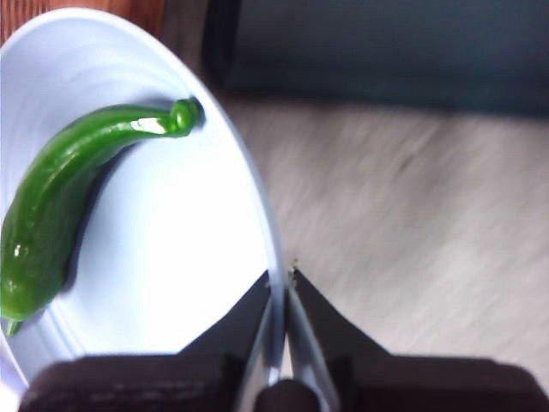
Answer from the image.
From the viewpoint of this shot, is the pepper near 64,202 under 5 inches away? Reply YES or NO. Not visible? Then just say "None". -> NO
